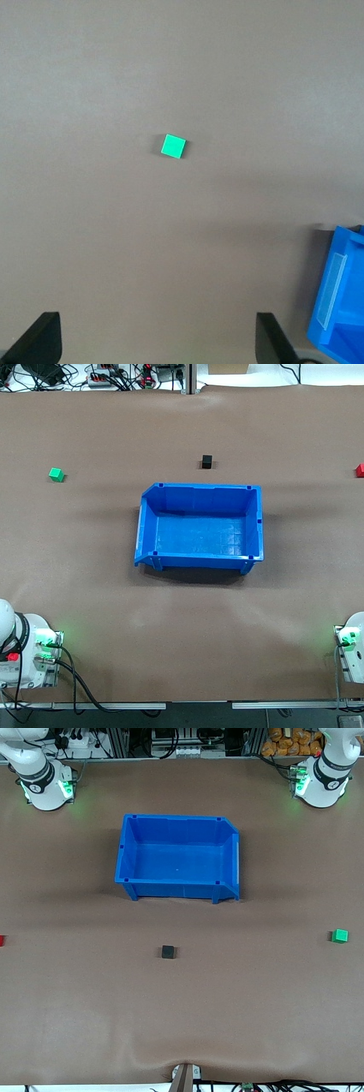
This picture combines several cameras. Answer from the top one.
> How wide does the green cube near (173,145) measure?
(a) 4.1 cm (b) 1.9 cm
(a) 4.1 cm
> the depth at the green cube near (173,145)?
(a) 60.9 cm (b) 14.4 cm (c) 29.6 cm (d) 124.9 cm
(a) 60.9 cm
